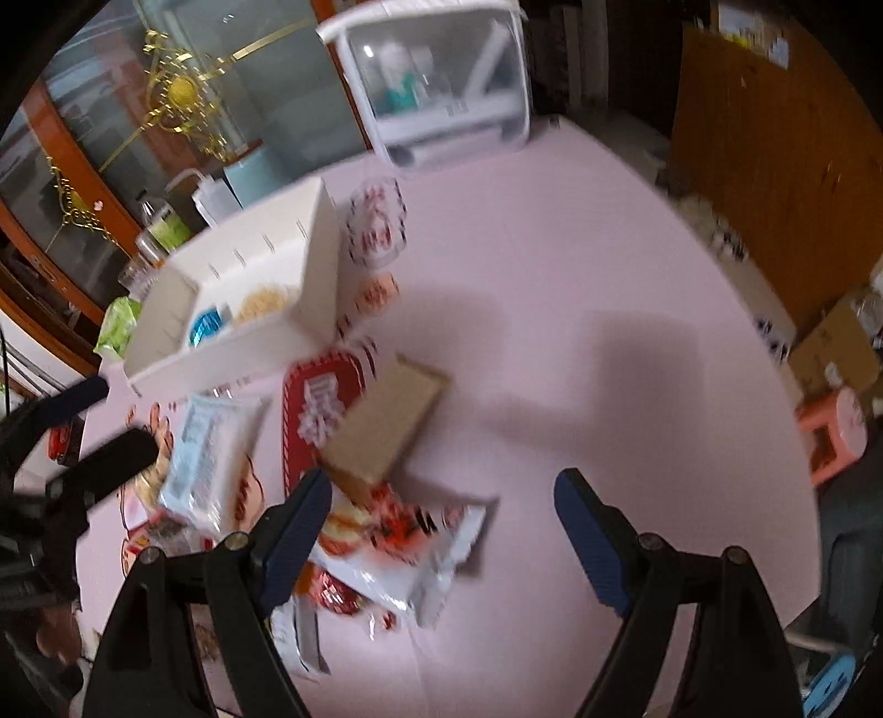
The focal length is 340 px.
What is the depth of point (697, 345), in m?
0.257
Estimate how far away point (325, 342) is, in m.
0.314
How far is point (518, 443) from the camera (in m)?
0.256
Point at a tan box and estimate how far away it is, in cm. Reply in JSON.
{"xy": [378, 427], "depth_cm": 25.5}
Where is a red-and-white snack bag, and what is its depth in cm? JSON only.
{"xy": [400, 554], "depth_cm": 19.0}
